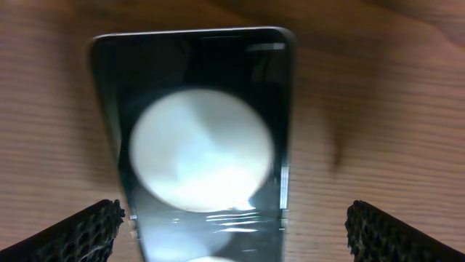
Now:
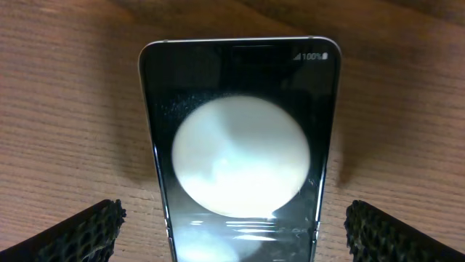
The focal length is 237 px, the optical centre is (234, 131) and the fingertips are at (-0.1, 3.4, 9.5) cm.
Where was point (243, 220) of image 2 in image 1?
[211, 214]
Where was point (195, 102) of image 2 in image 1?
[151, 97]
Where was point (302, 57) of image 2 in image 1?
[257, 48]
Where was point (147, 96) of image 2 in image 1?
[99, 93]
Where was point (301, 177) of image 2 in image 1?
[265, 168]
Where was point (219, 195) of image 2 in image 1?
[185, 191]
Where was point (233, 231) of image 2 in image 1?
[202, 226]
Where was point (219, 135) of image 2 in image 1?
[180, 131]
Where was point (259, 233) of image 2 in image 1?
[228, 226]
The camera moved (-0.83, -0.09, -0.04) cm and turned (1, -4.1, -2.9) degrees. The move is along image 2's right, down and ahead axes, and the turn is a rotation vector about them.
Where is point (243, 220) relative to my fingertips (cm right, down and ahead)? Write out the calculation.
Same point in image 1: (211, 214)
Lens distortion: small
With the camera's turn undone = (211, 214) rotated by (-1, 4.1, 2.9) degrees = (224, 217)
Parallax in x = 224 - 243 = -19 px
Pixels from centre = 224 - 234 = -10 px
Depth = (focal length × move right - pixels from centre × move ahead) / parallax = (237 × (-0.83) - (-10) × (-0.04)) / (-19) = (-196.71 - 0.4) / (-19) = -197.11 / (-19) = 10.4 cm
Right of the camera = (x - centre x) × depth / focal length = (243 - 234) × 10.4 / 237 = 0.4 cm
Down from the camera = (y - centre y) × depth / focal length = (220 - 131) × 10.4 / 237 = 3.9 cm
Offset = (right, down, depth) - fingertips = (0.4, 3.9, 10.4) - (-0.1, 3.4, 9.5) = (0.5, 0.5, 0.9) cm
Is that point where the fingertips would close? maybe
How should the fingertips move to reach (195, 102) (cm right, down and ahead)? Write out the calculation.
Same point in image 1: (151, 97)
Lens distortion: small
With the camera's turn undone = (151, 97) rotated by (-1, 4.1, 2.9) degrees = (171, 98)
Parallax in x = 171 - 195 = -24 px
Pixels from centre = 171 - 234 = -63 px
Depth = (focal length × move right - pixels from centre × move ahead) / parallax = (237 × (-0.83) - (-63) × (-0.04)) / (-24) = (-196.71 - 2.52) / (-24) = -199.23 / (-24) = 8.3 cm
Right of the camera = (x - centre x) × depth / focal length = (195 - 234) × 8.3 / 237 = -1.4 cm
Down from the camera = (y - centre y) × depth / focal length = (102 - 131) × 8.3 / 237 = -1.0 cm
Offset = (right, down, depth) - fingertips = (-1.4, -1.0, 8.3) - (-0.1, 3.4, 9.5) = (-1.3, -4.4, -1.2) cm
Is that point where the fingertips would close? no
